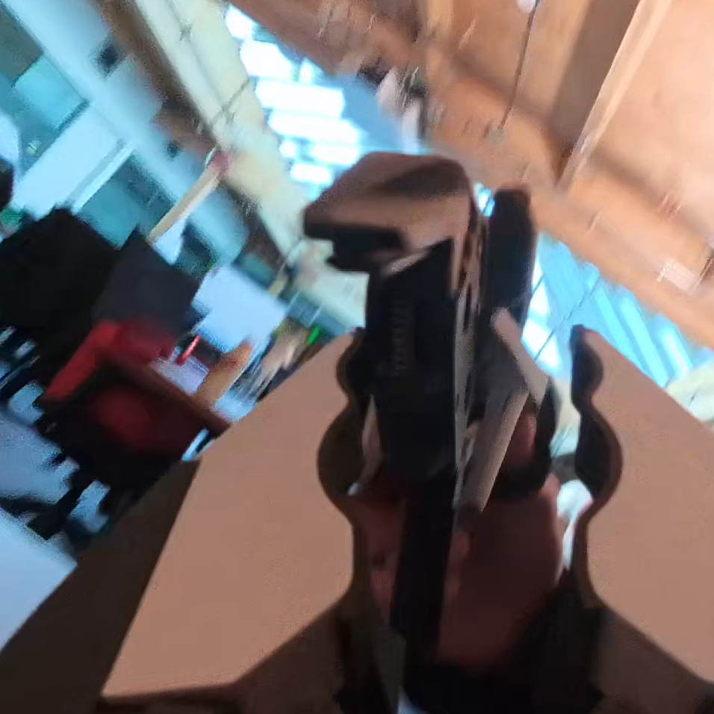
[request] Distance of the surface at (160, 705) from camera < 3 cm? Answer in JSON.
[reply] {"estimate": false}
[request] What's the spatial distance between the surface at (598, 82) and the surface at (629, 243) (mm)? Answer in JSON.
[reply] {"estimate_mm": 1140}
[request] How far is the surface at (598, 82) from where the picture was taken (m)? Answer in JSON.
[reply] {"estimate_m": 3.535}
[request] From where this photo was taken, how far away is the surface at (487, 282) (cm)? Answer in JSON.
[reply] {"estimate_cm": 18.5}
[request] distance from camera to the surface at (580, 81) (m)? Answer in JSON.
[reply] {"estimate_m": 3.636}
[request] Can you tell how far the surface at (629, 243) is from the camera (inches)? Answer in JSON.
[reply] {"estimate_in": 161.4}
